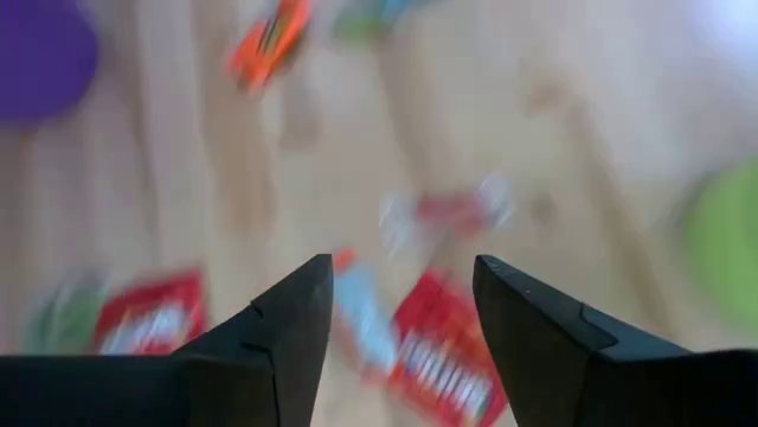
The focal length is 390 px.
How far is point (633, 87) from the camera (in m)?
0.257
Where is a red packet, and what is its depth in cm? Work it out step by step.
Pixel: (154, 316)
Edge pixels: (96, 331), (205, 304)
Size in pixels = sqrt((205 - 96)^2 + (331 - 304)^2) = 112 px
Real size ≈ 7.2 cm
Distance from the camera = focal length * real size / size in pixels = 390 * 7.2 / 112 = 25.1 cm
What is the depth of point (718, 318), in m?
0.223
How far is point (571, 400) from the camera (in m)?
0.063
